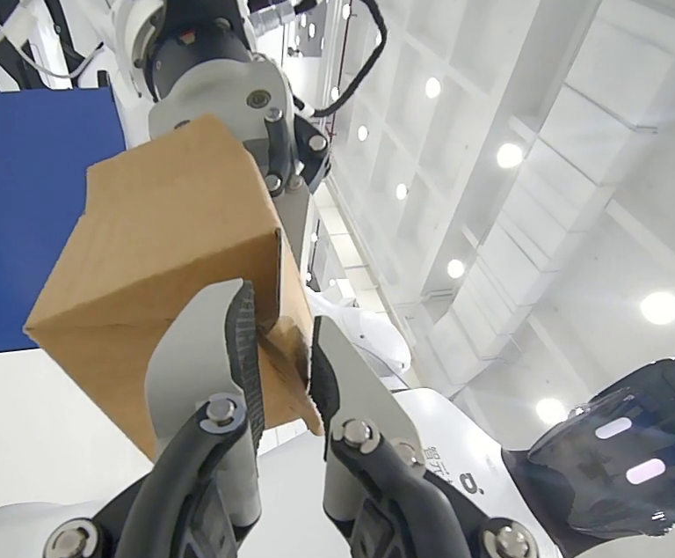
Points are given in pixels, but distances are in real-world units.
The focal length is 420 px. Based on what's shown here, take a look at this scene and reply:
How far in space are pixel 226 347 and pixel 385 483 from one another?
4.8 centimetres

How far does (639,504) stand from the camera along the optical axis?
431 mm

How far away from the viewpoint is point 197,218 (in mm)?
151

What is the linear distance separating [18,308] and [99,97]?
57.6cm

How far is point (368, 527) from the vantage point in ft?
0.26

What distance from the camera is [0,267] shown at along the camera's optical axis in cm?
95.7

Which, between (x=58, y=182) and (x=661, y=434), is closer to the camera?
(x=661, y=434)

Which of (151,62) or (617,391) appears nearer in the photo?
(151,62)

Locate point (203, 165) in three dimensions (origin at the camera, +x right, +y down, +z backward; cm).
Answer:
(-5.6, -4.8, -17.7)

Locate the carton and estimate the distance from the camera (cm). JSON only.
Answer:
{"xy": [157, 249], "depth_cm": 14.2}

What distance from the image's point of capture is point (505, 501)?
395 mm

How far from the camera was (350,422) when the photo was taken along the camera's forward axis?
0.295ft

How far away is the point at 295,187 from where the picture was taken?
0.691ft

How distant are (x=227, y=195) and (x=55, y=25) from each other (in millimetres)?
2584

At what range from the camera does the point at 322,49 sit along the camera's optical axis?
756.5 centimetres

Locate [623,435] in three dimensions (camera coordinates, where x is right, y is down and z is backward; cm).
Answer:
(31.1, 16.8, -46.1)

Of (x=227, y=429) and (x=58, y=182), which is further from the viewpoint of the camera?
(x=58, y=182)

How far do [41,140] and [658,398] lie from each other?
1.18m
